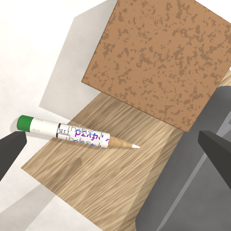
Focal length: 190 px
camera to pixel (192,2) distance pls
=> 5.2 inches
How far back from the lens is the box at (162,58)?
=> 5.6 inches
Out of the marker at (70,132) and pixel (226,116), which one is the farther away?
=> the marker at (70,132)
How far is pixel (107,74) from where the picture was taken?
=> 5.6 inches
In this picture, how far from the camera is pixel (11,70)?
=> 7.7 inches
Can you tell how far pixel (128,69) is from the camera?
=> 5.6 inches
